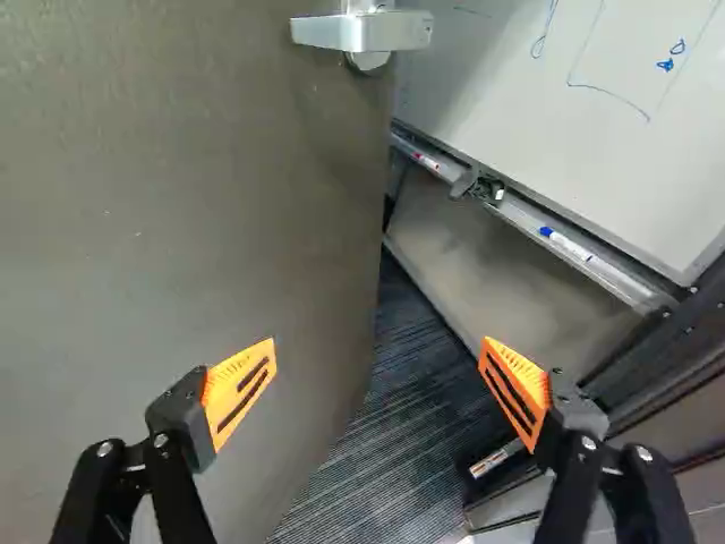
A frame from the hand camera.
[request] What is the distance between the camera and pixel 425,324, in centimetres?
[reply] 124.4cm
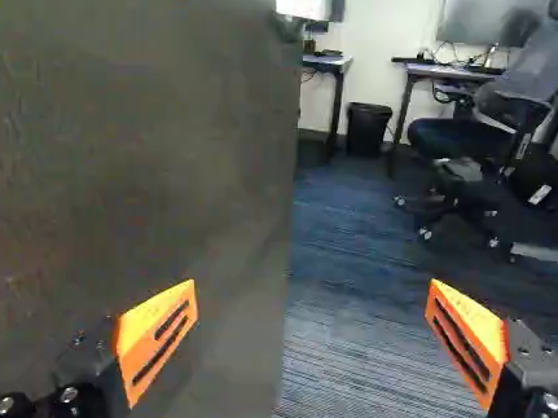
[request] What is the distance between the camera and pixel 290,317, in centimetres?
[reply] 118.7cm
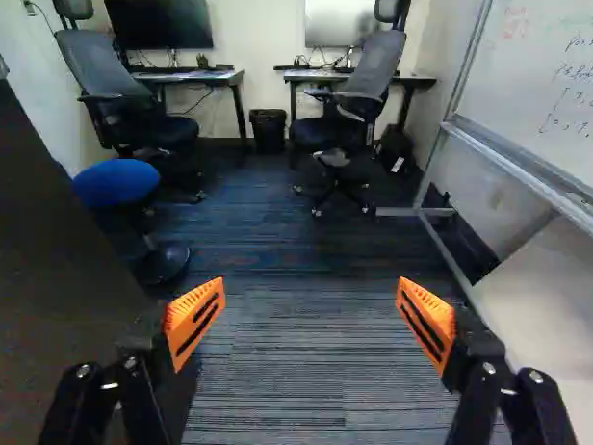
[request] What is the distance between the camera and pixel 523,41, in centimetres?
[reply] 74.9cm
